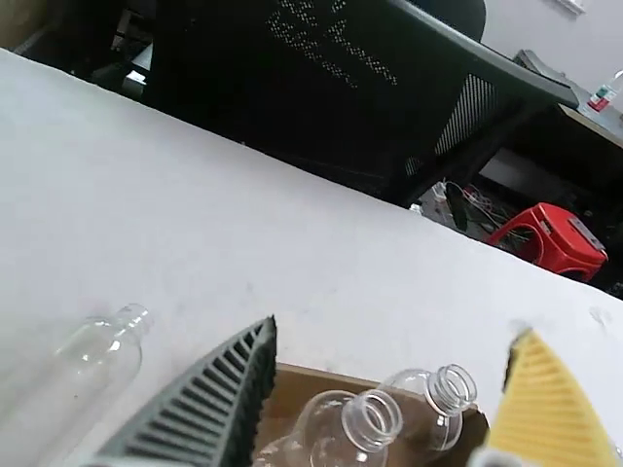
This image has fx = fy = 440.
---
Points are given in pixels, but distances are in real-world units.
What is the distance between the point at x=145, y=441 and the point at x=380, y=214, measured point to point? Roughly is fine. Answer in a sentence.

The straight-line distance between the point at x=145, y=441 and the point at x=380, y=214 is 35 cm.

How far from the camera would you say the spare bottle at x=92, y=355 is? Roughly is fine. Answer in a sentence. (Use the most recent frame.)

In camera coordinates, the spare bottle at x=92, y=355 has a depth of 24 cm.

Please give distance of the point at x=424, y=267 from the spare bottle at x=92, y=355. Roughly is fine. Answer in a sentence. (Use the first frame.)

A straight line from the point at x=424, y=267 to the spare bottle at x=92, y=355 would be 27 cm long.

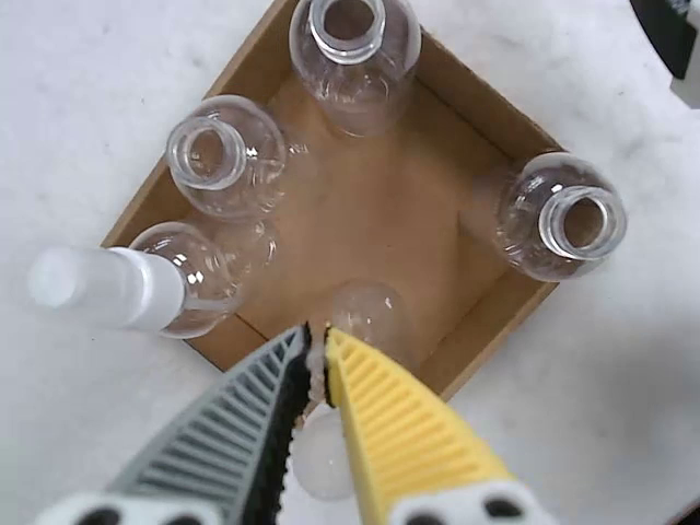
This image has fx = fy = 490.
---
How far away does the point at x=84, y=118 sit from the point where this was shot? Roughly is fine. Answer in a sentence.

Along the camera's viewing axis, the point at x=84, y=118 is 26 cm out.

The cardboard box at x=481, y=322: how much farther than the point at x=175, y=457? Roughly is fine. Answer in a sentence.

In this image, the cardboard box at x=481, y=322 is behind the point at x=175, y=457 by roughly 14 cm.

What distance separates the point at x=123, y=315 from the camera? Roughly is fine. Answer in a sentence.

The point at x=123, y=315 has a depth from the camera of 13 cm.

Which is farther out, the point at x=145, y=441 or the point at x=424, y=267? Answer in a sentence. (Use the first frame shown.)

When the point at x=145, y=441 and the point at x=424, y=267 are compared by camera distance, the farther is the point at x=424, y=267.

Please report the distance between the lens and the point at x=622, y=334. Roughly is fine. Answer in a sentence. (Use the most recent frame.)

The range from the camera to the point at x=622, y=334 is 25 cm.

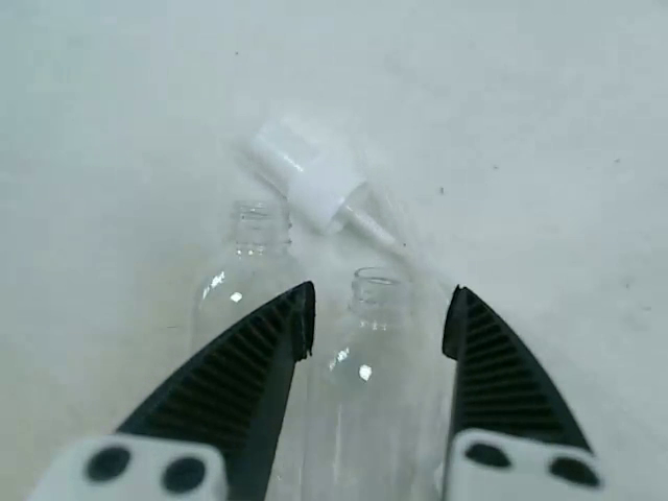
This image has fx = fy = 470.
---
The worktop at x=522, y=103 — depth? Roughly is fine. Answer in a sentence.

The camera sees the worktop at x=522, y=103 at a depth of 14 cm.

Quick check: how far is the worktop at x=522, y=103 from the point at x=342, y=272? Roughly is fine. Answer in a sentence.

The segment joining the worktop at x=522, y=103 and the point at x=342, y=272 has a length of 8 cm.

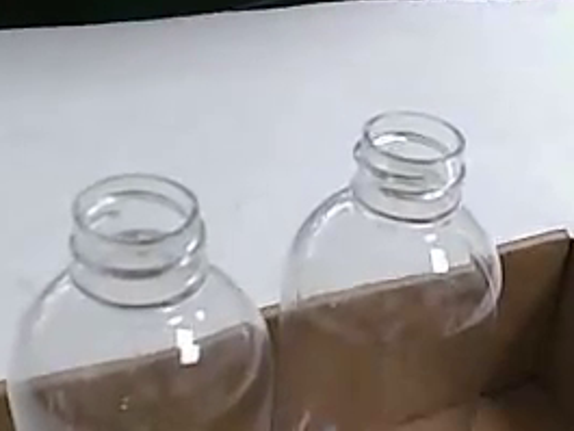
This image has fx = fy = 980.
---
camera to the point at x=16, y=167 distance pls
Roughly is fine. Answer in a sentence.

The camera is separated from the point at x=16, y=167 by 41 cm.

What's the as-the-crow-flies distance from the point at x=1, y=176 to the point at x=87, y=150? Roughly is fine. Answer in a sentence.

Measured point to point, the point at x=1, y=176 and the point at x=87, y=150 are 4 cm apart.

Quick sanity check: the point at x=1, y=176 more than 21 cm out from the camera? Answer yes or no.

yes

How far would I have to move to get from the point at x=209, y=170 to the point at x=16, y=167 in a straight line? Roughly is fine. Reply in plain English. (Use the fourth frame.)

Straight-line distance, the point at x=209, y=170 to the point at x=16, y=167: 8 cm.

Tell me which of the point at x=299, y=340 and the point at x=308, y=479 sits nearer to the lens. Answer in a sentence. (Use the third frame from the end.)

Out of the point at x=299, y=340 and the point at x=308, y=479, closest to the camera is the point at x=299, y=340.

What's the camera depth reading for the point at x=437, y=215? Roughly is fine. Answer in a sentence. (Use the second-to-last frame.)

The camera depth at the point at x=437, y=215 is 15 cm.

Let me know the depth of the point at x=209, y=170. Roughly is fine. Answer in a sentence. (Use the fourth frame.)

Looking through the camera, the point at x=209, y=170 is about 41 cm away.

